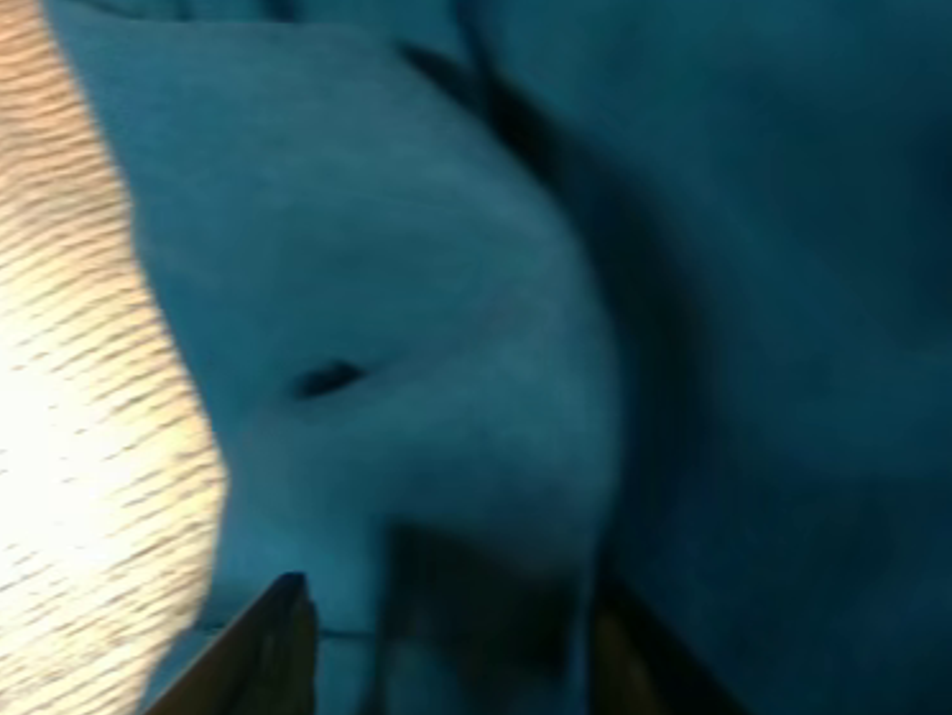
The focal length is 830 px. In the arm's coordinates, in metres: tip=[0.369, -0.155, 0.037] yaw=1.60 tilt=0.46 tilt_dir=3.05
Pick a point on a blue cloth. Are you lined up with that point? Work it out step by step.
Blue cloth: at (703, 203)
Going straight down, the gripper lands at: (444, 575)
Error right in the picture: about 0.044 m
Error up in the picture: about 0.054 m
Picture right, in the arm's axes = (cos(yaw), sin(yaw)) = (cos(1.60), sin(1.60)) = (-0.029, 1.000)
Picture up, in the arm's axes = (-sin(yaw), cos(yaw)) = (-1.000, -0.029)
Move = error right * picture right + error up * picture up = 0.044 * (-0.029, 1.000) + 0.054 * (-1.000, -0.029) = (-0.055, 0.042) m
New position = tip + move = (0.369, -0.155) + (-0.055, 0.042) = (0.314, -0.113) m
Distance to move = sqrt((-0.055)^2 + 0.042^2) = 0.069 m
Lined up (within 0.02 m)? 0.069 >= 0.02, so no
